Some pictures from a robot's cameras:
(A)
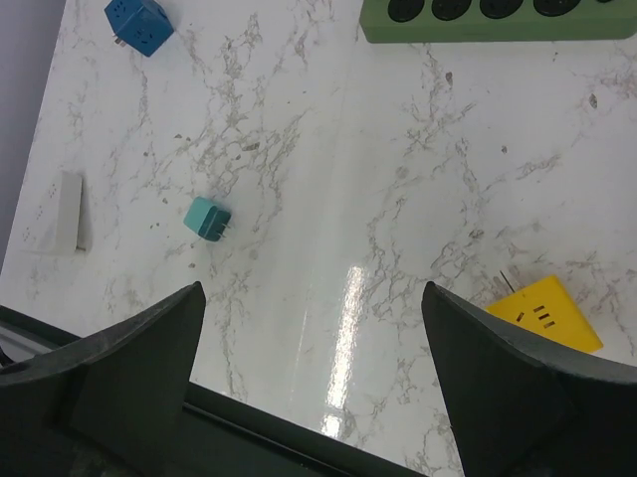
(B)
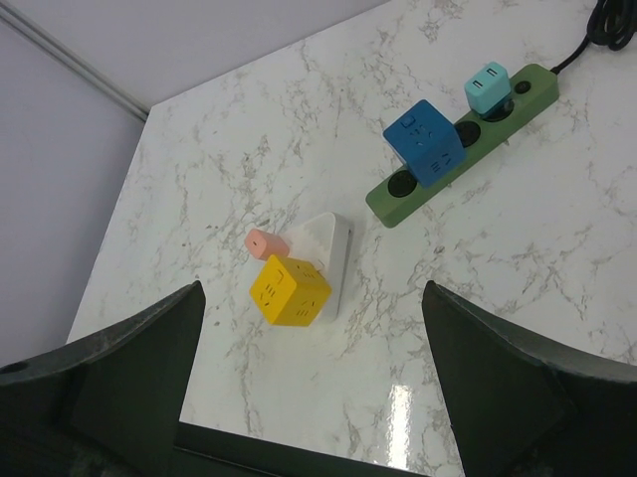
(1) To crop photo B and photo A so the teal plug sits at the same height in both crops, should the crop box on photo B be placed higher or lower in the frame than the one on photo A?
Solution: higher
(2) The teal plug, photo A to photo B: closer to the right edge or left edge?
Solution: right edge
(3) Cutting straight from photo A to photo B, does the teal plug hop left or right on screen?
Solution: right
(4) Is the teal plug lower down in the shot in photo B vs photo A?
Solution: no
